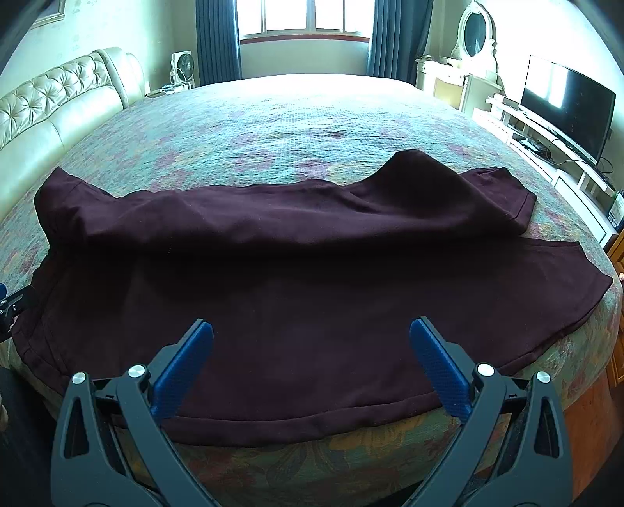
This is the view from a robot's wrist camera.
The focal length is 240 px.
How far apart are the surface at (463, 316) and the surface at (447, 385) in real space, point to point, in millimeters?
About 101 mm
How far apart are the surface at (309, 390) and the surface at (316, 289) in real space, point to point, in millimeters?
About 70 mm
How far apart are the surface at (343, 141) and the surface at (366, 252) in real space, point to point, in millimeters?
About 225 mm
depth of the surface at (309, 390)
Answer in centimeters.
About 11.7 cm
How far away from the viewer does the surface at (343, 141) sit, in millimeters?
About 335 mm
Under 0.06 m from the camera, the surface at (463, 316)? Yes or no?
No
